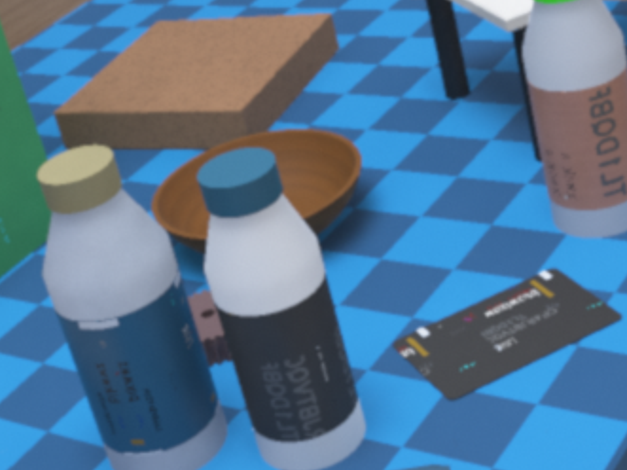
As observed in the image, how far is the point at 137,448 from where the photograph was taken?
0.589 m

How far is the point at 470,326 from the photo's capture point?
640 millimetres

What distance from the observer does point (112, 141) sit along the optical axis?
884 millimetres

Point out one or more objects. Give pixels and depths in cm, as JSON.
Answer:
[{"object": "card", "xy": [504, 332], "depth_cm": 63.1}, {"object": "bottle", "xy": [582, 99], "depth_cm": 64.4}]

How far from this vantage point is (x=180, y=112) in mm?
849
